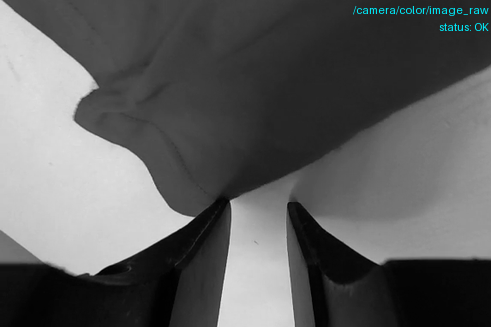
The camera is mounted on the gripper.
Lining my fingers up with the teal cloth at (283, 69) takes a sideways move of 0.9 centimetres right.
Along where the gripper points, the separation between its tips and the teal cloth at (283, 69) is 1.0 centimetres.
